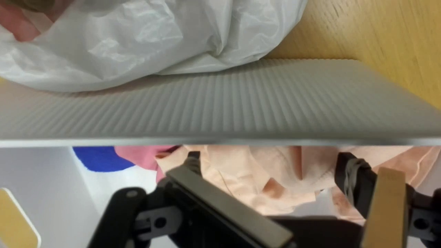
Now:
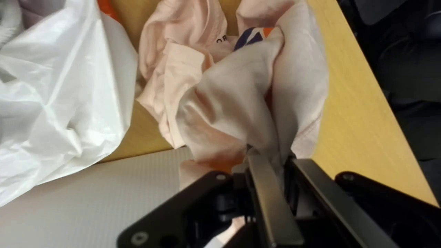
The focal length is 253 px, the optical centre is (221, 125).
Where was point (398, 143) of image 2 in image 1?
out of view
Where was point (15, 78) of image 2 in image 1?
out of view
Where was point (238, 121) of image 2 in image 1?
out of view
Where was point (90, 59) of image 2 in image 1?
out of view
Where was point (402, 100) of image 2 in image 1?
out of view
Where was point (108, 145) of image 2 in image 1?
[264, 46]
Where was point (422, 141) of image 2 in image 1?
out of view
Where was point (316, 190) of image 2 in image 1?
on the gripper
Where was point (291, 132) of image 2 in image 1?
moved
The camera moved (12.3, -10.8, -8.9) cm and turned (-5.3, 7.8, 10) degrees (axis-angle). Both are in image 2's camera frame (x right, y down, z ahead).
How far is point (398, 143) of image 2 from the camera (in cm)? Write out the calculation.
Match in image 1: out of view, so can't triangulate
Depth by eye ~ 48.6 cm
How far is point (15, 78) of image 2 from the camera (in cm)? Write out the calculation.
Match in image 1: out of view, so can't triangulate
Depth by eye ~ 24.3 cm
